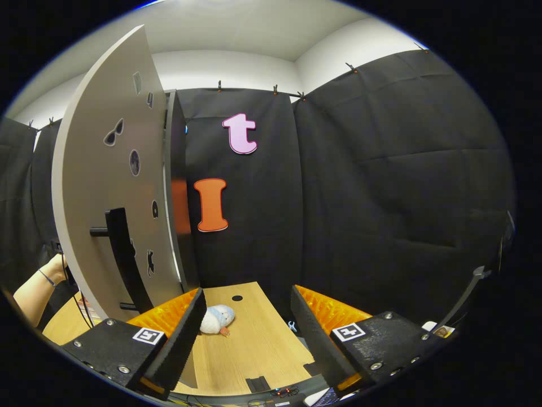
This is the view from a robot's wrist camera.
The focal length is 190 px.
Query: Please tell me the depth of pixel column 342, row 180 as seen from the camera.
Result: 0.848 meters.
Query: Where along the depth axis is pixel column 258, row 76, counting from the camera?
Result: 1.079 meters.
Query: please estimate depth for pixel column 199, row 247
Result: 0.973 meters.
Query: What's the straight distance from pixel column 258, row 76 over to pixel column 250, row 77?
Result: 0.069 meters.
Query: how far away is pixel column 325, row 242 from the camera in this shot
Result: 0.970 meters.
